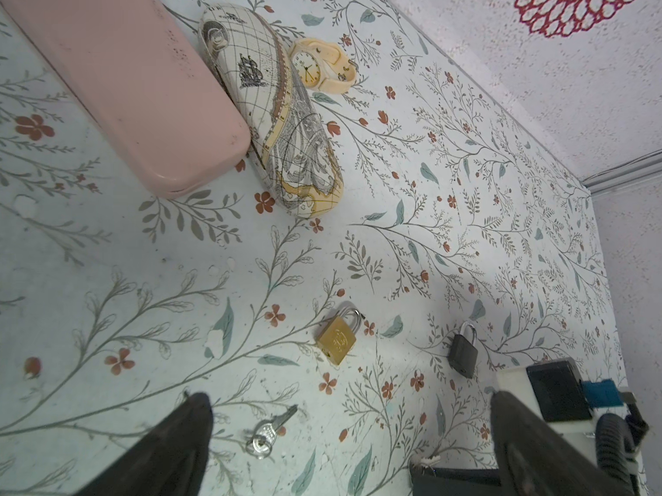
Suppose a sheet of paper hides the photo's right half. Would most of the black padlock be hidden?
Yes.

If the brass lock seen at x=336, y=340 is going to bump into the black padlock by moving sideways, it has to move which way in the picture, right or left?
Right.

